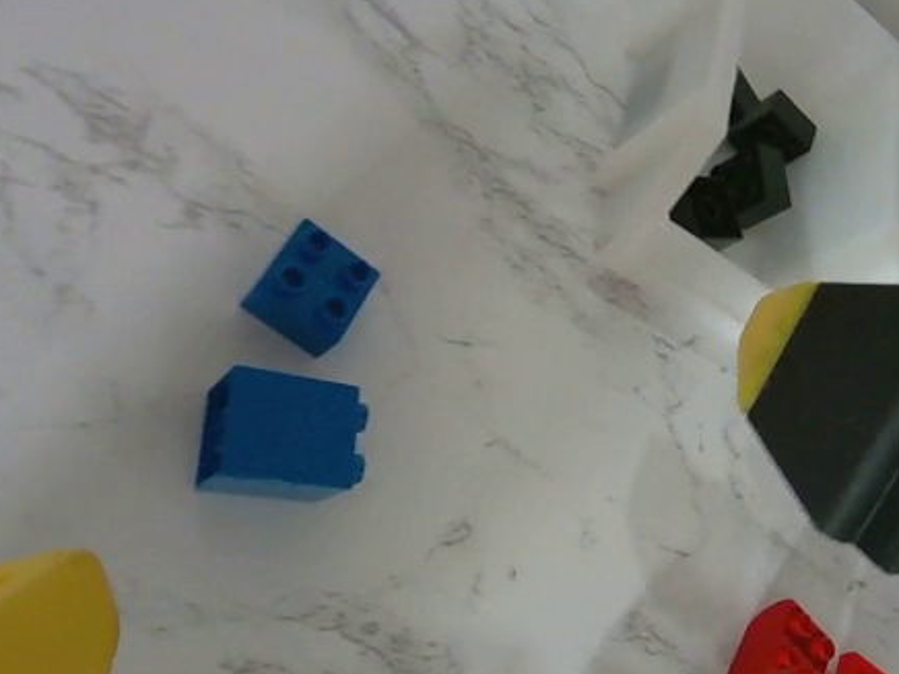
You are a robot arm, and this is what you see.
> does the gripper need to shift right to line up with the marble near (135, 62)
Nope
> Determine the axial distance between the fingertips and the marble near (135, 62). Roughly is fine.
0.21 m
